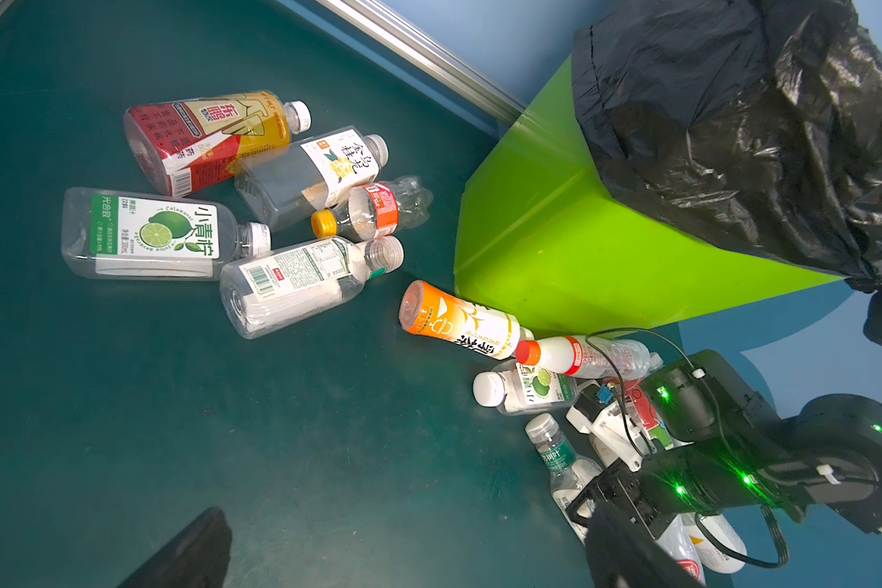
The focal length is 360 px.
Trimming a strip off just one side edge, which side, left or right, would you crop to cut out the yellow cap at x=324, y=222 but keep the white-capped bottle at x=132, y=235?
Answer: Right
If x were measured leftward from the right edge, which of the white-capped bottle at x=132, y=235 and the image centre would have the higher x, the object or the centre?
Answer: The object
